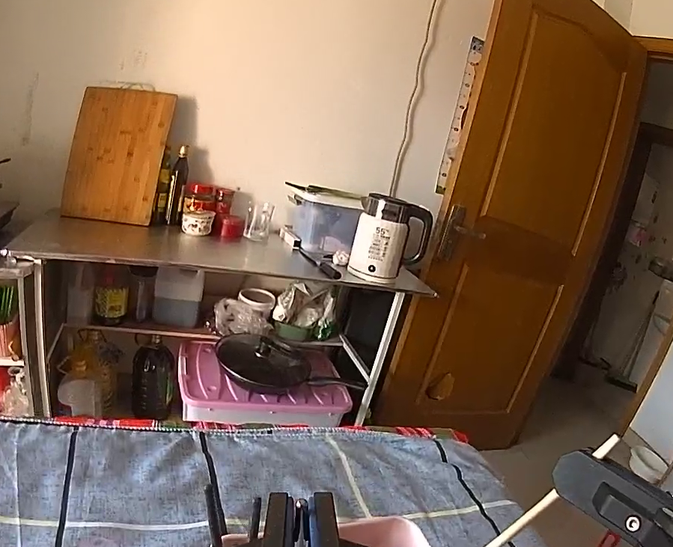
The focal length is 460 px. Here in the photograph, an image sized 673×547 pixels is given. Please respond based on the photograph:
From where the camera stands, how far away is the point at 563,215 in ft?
5.19

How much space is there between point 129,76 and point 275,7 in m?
0.53

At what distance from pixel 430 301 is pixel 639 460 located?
1762 millimetres

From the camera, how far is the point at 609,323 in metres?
3.21

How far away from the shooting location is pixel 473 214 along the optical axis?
1.46 metres

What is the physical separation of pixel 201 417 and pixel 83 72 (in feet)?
3.90

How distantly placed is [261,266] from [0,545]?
0.97m

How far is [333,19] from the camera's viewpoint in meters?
1.46

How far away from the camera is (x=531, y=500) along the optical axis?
5.394 feet

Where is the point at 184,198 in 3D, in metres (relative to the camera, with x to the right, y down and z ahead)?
(-0.485, -0.261, 1.442)

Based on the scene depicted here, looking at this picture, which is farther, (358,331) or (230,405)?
(358,331)

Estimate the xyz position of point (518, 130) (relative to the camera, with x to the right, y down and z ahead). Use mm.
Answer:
(593, -499, 1397)

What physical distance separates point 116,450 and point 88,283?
1.04m

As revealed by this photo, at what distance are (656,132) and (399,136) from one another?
2185 mm

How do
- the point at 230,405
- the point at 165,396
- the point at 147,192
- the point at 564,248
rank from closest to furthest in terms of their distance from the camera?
the point at 230,405
the point at 147,192
the point at 165,396
the point at 564,248

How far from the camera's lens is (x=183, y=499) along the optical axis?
1.352 feet

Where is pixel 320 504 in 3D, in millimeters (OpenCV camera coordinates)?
(-3, 56, 103)

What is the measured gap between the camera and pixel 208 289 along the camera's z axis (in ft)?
5.15

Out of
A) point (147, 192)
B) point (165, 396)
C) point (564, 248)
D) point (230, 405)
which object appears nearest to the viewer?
point (230, 405)

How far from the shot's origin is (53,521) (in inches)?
13.03

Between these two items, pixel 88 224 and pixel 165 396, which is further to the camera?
pixel 165 396

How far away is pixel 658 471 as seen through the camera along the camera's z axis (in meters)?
1.96

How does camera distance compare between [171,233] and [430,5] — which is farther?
[430,5]
